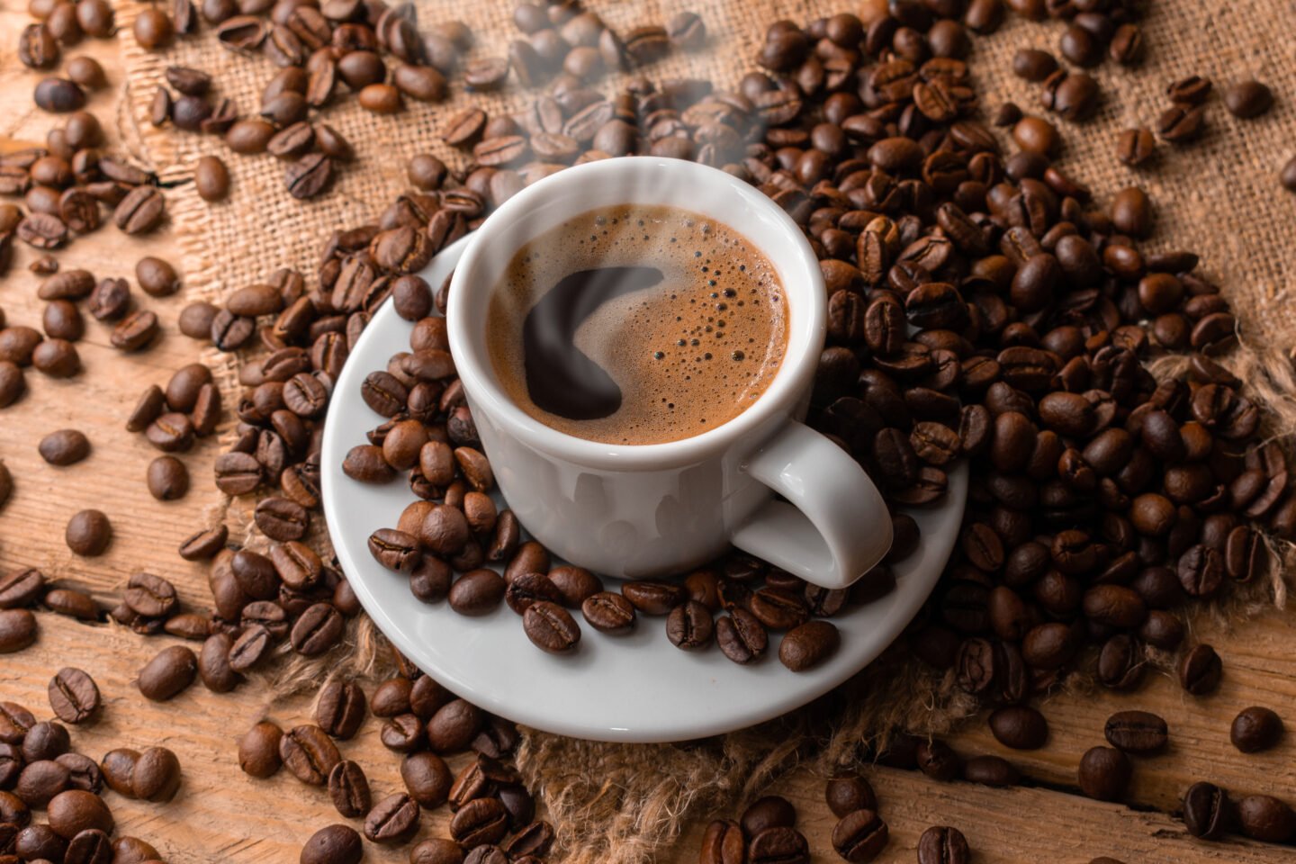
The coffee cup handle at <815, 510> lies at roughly 12.9 in from the camera.
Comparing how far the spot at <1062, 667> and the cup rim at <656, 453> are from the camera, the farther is the spot at <1062, 667>.
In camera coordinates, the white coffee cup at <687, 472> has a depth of 13.0 in.
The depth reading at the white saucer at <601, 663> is 14.2 in.
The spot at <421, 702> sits 15.2 in from the camera.
